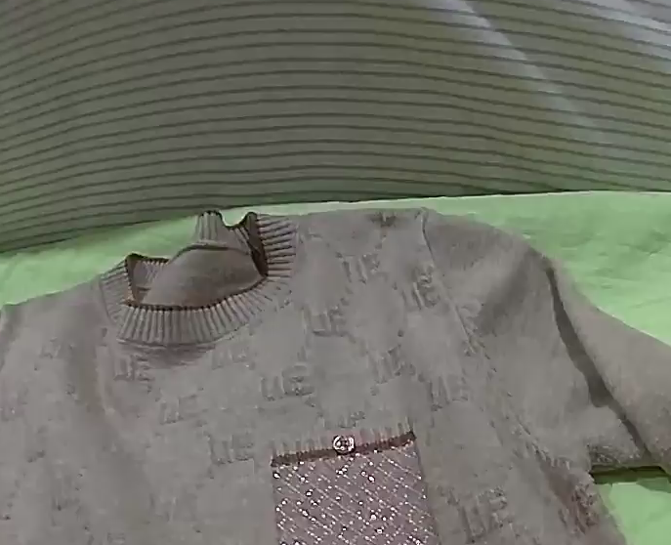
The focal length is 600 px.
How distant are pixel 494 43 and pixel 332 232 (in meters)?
0.157

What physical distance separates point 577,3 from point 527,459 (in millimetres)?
271

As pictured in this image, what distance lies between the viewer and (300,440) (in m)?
0.264

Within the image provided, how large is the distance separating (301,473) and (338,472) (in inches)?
0.65

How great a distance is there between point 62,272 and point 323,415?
254 millimetres

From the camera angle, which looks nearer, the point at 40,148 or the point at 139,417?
the point at 139,417

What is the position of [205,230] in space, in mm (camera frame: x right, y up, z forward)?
(-82, 28, 382)

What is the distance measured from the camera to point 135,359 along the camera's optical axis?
0.329m

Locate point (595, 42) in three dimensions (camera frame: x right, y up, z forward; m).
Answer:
(0.159, 0.149, 0.332)

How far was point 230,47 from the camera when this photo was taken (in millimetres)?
366

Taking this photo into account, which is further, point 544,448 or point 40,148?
point 40,148

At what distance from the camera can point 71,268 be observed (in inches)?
16.48

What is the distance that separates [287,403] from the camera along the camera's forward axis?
282 mm

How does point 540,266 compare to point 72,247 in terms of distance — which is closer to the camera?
point 540,266

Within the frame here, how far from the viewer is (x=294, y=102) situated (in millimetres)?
376

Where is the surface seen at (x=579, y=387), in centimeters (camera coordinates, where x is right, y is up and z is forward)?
(11.2, -4.8, 25.7)

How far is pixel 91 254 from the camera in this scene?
42.2 cm

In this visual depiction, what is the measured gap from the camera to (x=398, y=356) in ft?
0.953

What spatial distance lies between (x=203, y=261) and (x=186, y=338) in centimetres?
5.8

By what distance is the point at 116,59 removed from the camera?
1.236 feet

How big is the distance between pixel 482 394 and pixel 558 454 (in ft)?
0.152
